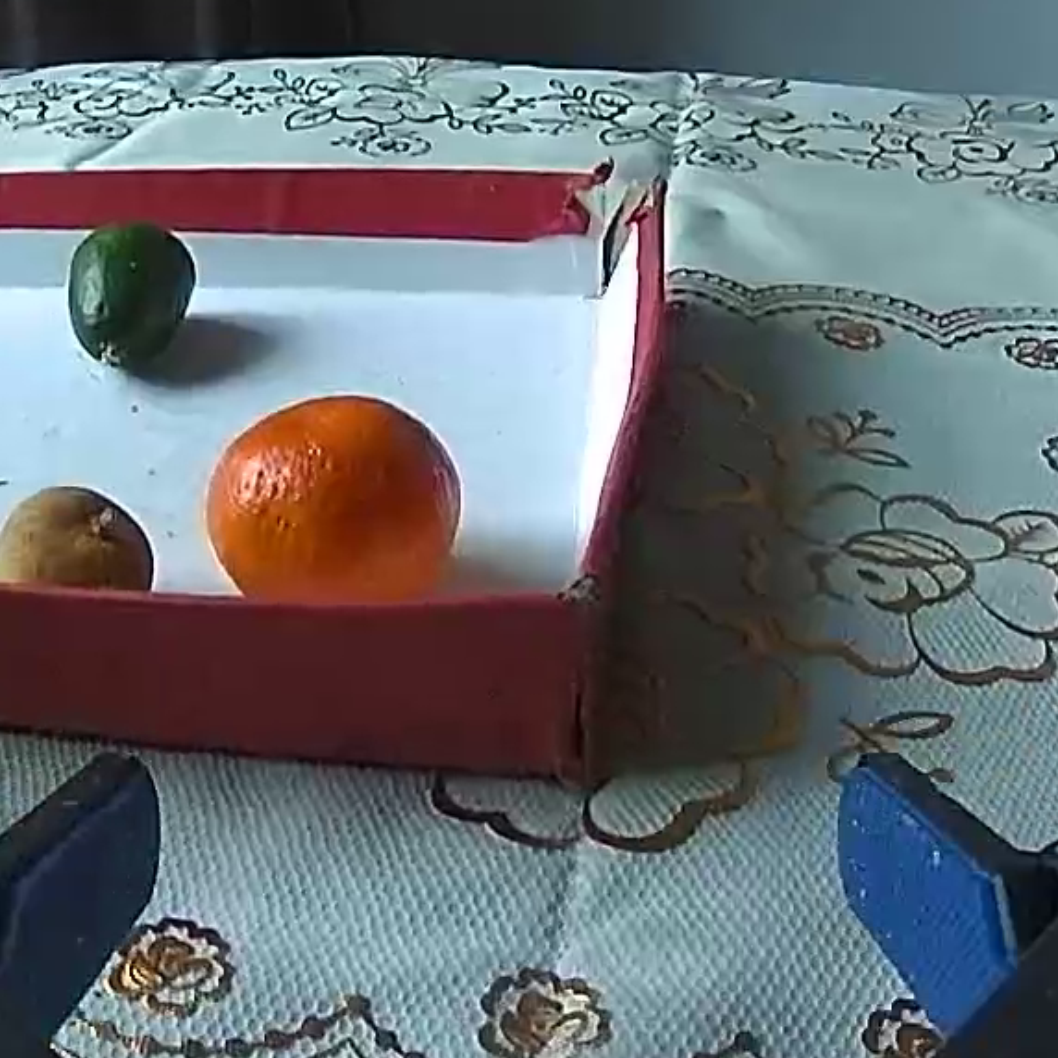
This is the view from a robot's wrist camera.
Starting at the brown fruit at 73,539 in the picture, which horizontal direction leads away from the larger orange at 335,498, left or right? left
Trimming the image upward from its lower edge, which of the larger orange at 335,498 or the dark green fruit at 132,295 is the first to be trimmed off? the larger orange
If the image were flipped top to bottom before planning, on which side, right or left, would the dark green fruit at 132,295 appear? left
Suppose the wrist-camera picture is spun 180 degrees. Of the brown fruit at 73,539 or the dark green fruit at 132,295, which ends up closer to the image's bottom? the dark green fruit
